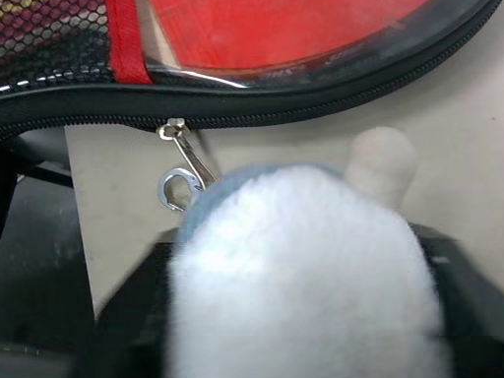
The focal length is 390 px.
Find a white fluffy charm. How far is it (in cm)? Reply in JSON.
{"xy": [305, 307], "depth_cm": 6.3}
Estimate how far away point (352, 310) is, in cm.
6.4
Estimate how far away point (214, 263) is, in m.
0.07
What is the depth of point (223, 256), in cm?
6.8
